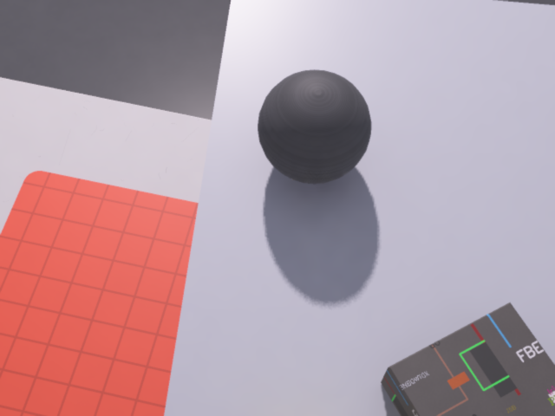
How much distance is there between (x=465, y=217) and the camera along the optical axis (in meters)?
0.47

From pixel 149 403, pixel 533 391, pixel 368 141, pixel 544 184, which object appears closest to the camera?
pixel 533 391

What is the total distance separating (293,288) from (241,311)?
33mm

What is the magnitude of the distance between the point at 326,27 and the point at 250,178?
132 mm

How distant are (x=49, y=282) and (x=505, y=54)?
1.545 feet

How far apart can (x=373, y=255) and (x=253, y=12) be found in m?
0.20

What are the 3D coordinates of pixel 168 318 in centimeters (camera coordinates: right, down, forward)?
(-10.3, 10.5, 74.2)

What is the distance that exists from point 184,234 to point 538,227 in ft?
1.32

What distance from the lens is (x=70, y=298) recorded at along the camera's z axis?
75.0cm

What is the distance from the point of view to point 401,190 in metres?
0.48

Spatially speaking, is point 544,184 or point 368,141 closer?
point 368,141

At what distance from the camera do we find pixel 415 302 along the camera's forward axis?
0.45m

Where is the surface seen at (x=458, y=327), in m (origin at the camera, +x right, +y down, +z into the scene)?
(0.101, 0.067, 0.438)

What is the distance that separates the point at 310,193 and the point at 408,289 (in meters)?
0.08

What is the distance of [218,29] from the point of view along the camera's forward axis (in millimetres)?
1786

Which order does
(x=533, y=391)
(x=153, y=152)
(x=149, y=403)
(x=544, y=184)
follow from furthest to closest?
(x=153, y=152) → (x=149, y=403) → (x=544, y=184) → (x=533, y=391)

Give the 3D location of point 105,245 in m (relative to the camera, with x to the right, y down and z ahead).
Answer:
(-0.171, 0.037, 0.777)

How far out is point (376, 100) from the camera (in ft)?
1.68

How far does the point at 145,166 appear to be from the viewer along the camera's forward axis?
82.4 centimetres

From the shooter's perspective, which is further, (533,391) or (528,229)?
(528,229)

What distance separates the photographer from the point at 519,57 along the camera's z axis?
53.2cm

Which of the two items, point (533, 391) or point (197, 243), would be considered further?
point (197, 243)

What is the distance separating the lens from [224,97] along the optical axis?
511 mm
